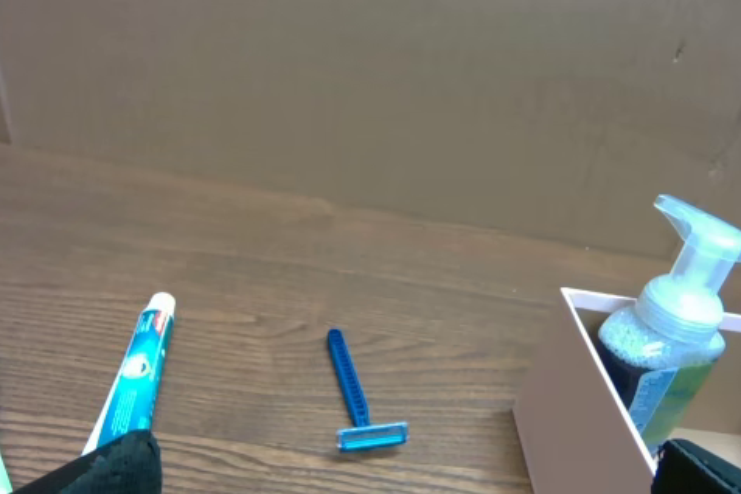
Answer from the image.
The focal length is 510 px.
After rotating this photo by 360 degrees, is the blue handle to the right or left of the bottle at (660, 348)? left
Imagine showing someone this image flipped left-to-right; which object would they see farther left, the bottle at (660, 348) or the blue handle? the bottle
